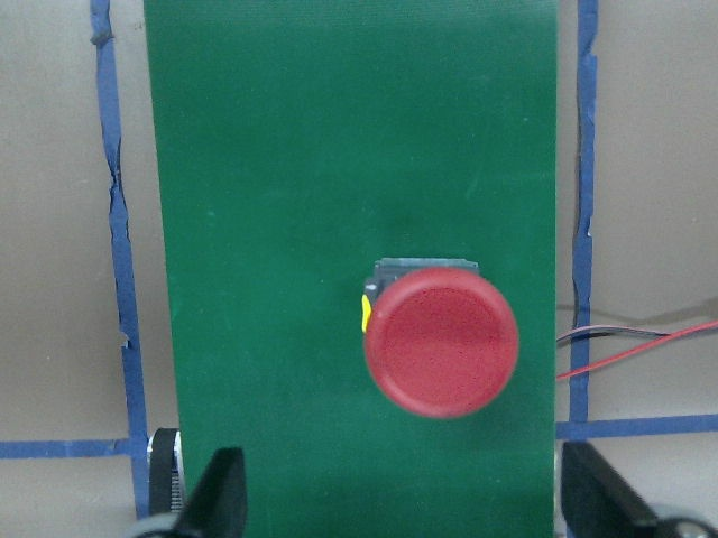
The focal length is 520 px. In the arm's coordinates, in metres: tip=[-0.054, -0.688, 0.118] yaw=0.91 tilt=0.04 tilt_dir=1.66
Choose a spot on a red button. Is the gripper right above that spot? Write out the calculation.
Red button: pixel (442, 333)
Spot straight below the gripper: (388, 406)
Offset right in the picture ≈ 0.011 m
Offset up in the picture ≈ 0.041 m
Picture right, in the arm's axes = (cos(yaw), sin(yaw)) = (cos(0.91), sin(0.91)) = (0.614, 0.790)
Picture up, in the arm's axes = (-sin(yaw), cos(yaw)) = (-0.790, 0.614)
Move = offset right · picture right + offset up · picture up = 0.011 · (0.614, 0.790) + 0.041 · (-0.790, 0.614) = (-0.026, 0.034) m
New position = tip + move = (-0.054, -0.688) + (-0.026, 0.034) = (-0.080, -0.654) m
Distance to move = √((-0.026)² + 0.034²) = 0.043 m
Lined up (within 0.02 m)? 0.043 ≥ 0.02, so no
